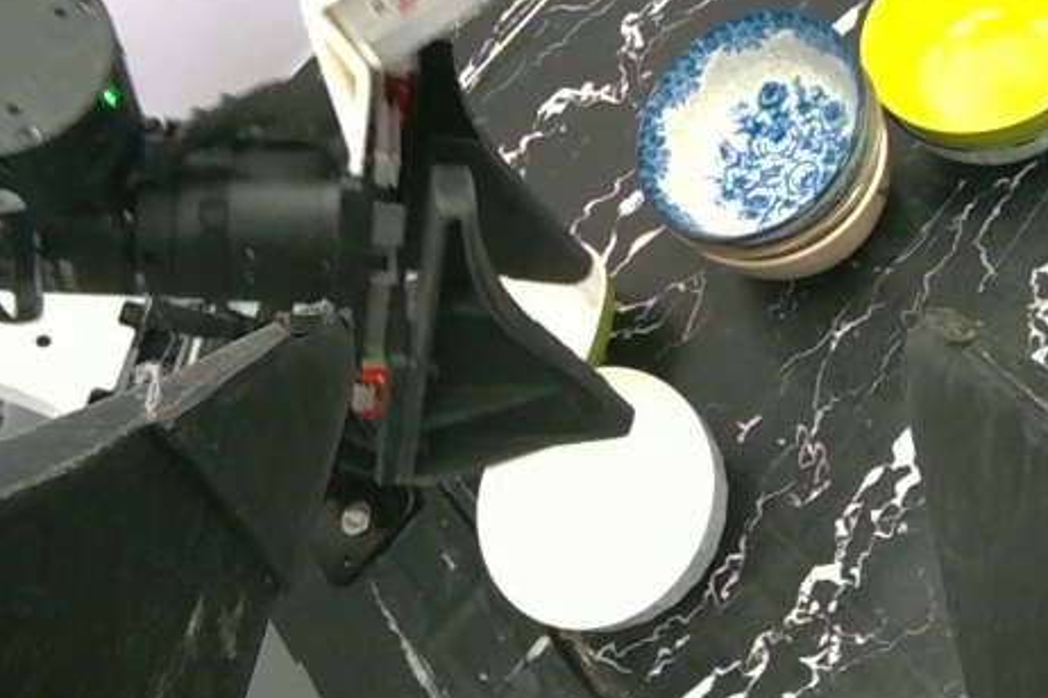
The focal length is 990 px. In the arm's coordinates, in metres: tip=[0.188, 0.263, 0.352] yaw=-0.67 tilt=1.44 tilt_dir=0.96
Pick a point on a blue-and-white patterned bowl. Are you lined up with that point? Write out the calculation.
Blue-and-white patterned bowl: at (754, 109)
Going straight down, the gripper lands at: (997, 635)
Offset right in the picture ~ -0.066 m
Offset up in the picture ~ 0.248 m
Picture right, in the arm's axes = (cos(yaw), sin(yaw)) = (cos(-0.67), sin(-0.67)) = (0.784, -0.621)
Picture up, in the arm's axes = (-sin(yaw), cos(yaw)) = (0.621, 0.784)
Move = offset right * picture right + offset up * picture up = -0.066 * (0.784, -0.621) + 0.248 * (0.621, 0.784) = (0.102, 0.235) m
Goal = tip + move = (0.188, 0.263) + (0.102, 0.235) = (0.290, 0.498) m
Distance to move = sqrt(0.102**2 + 0.235**2) = 0.256 m
Lined up (within 0.02 m)? 0.256 >= 0.02, so no
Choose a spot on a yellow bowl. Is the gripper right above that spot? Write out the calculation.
Yellow bowl: at (987, 21)
Going straight down, the gripper lands at: (997, 635)
Offset right in the picture ~ 0.054 m
Offset up in the picture ~ 0.275 m
Picture right, in the arm's axes = (cos(yaw), sin(yaw)) = (cos(-0.67), sin(-0.67)) = (0.784, -0.621)
Picture up, in the arm's axes = (-sin(yaw), cos(yaw)) = (0.621, 0.784)
Move = offset right * picture right + offset up * picture up = 0.054 * (0.784, -0.621) + 0.275 * (0.621, 0.784) = (0.213, 0.182) m
Goal = tip + move = (0.188, 0.263) + (0.213, 0.182) = (0.401, 0.445) m
Distance to move = sqrt(0.213**2 + 0.182**2) = 0.280 m
Lined up (within 0.02 m)? 0.280 >= 0.02, so no
